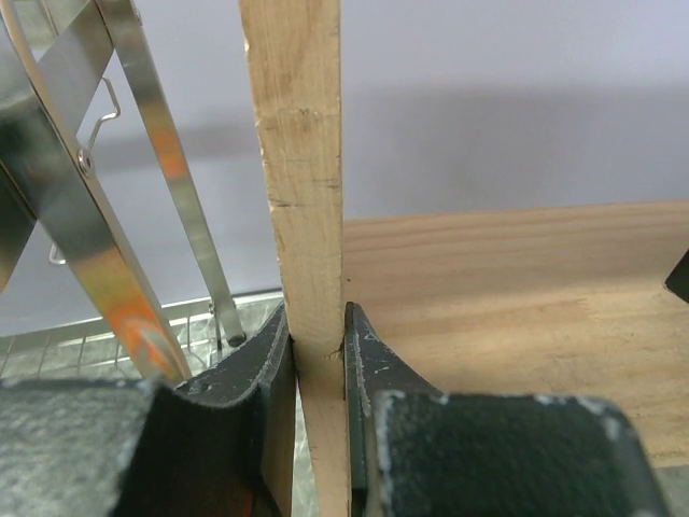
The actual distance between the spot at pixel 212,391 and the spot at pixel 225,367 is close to 0.015 m.
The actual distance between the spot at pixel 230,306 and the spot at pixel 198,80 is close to 0.241 m.
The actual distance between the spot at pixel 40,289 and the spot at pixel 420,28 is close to 0.512 m.
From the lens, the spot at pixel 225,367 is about 0.087 m away.
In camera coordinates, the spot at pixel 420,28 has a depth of 0.380 m.
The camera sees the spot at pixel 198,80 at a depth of 0.375 m.
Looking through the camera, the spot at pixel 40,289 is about 0.500 m away.
